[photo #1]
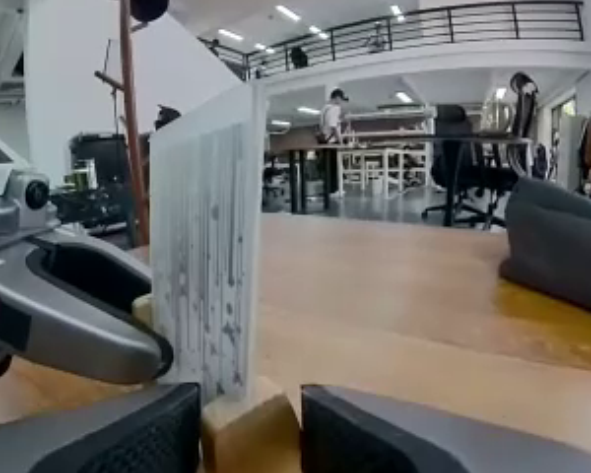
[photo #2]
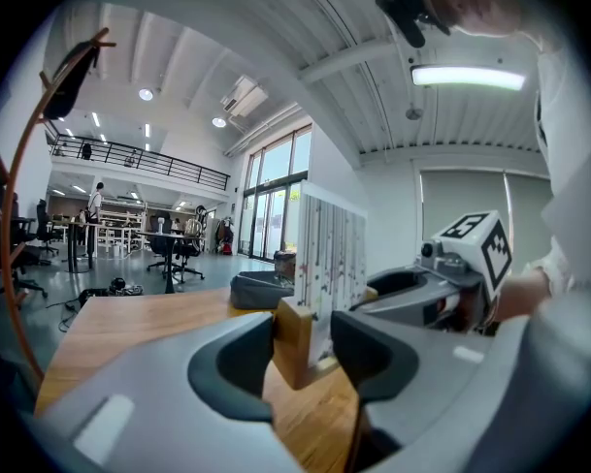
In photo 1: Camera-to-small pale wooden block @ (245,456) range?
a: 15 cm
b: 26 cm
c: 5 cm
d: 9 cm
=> d
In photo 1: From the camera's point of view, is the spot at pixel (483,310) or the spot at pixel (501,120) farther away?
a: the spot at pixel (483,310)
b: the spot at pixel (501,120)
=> b
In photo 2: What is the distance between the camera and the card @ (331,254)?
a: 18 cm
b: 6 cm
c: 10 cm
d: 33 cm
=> c
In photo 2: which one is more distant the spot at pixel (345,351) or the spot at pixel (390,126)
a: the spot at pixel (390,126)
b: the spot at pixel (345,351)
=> a
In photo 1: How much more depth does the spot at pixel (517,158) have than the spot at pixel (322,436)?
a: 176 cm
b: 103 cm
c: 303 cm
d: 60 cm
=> a
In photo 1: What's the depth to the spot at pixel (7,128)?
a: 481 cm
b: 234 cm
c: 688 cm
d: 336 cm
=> d
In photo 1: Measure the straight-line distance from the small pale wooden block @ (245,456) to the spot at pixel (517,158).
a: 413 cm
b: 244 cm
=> b
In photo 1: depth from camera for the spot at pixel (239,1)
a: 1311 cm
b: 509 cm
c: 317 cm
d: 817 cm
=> b
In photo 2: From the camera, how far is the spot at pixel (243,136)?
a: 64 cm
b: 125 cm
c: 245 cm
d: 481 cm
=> d
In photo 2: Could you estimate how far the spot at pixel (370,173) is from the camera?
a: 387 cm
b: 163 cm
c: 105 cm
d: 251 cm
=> d
